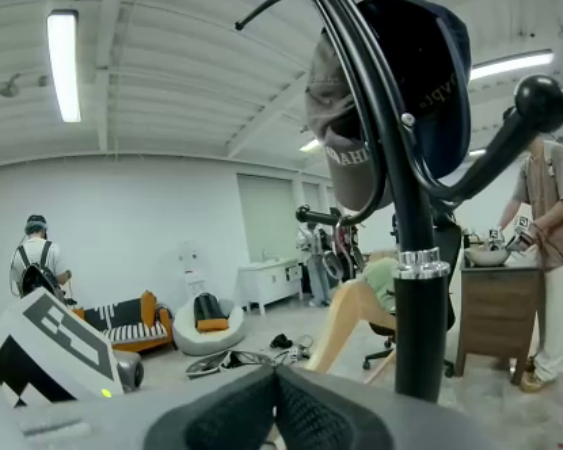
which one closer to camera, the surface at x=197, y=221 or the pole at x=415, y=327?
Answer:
The pole at x=415, y=327 is the nearer one.
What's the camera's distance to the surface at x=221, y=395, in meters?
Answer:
It's 0.060 m away.
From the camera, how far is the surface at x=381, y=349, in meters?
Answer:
The depth is 1.528 m.
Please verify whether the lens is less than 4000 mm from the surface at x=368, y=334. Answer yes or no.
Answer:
Yes
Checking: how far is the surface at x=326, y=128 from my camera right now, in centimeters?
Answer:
It's 25.4 cm away.
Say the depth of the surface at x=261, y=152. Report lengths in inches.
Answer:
About 158.5 in.
